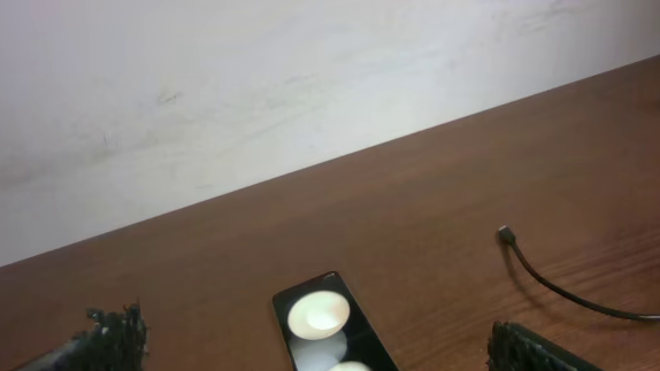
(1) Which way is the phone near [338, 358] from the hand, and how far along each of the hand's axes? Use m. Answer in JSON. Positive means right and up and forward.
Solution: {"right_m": 0.011, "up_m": -0.163, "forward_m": 0.140}
